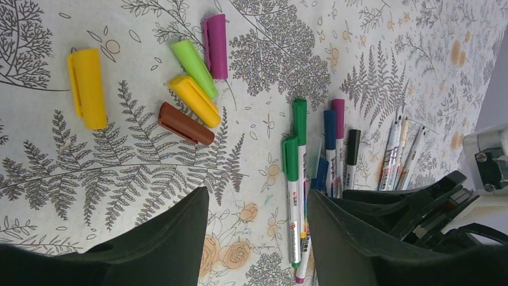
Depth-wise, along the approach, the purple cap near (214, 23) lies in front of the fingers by 103 millimetres.
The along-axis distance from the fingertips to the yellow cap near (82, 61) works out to 47 millimetres.
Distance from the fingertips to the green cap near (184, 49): 101 millimetres.
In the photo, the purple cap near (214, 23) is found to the left of the gripper.
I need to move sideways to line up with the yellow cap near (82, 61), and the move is 90 millimetres left.
